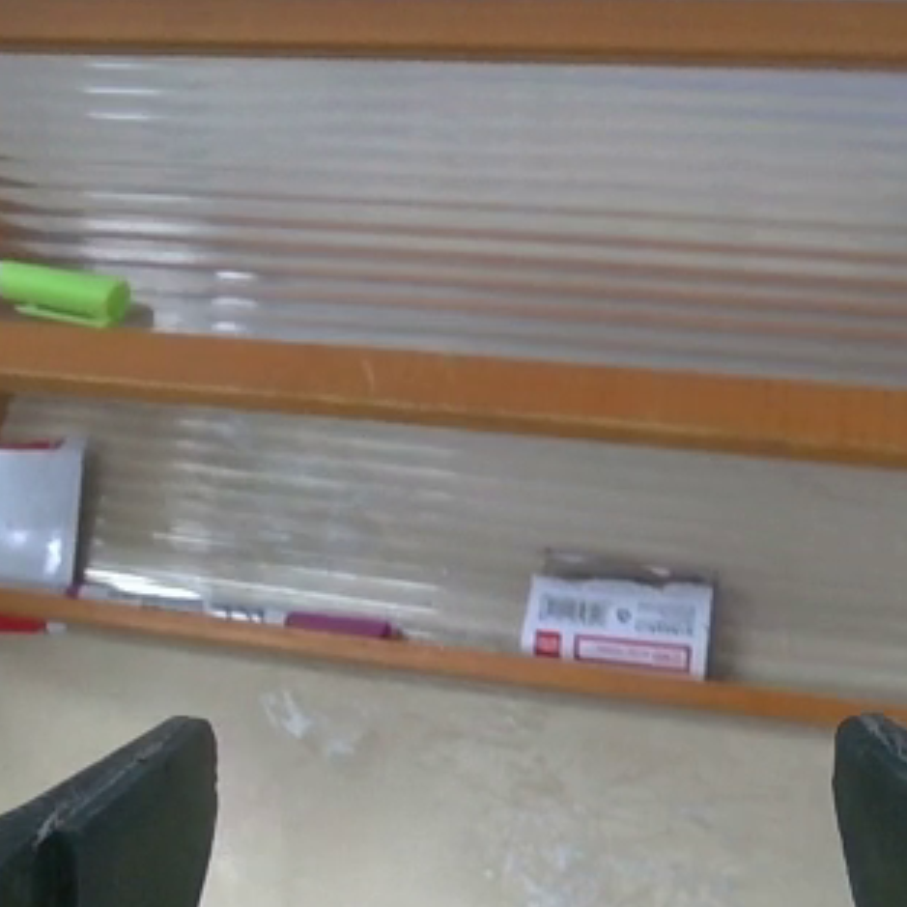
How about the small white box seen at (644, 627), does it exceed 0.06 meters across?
Nope
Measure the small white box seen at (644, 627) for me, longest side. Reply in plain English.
It measures roughly 0.068 meters.
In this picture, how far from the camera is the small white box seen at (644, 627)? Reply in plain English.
I'd say 0.419 meters.
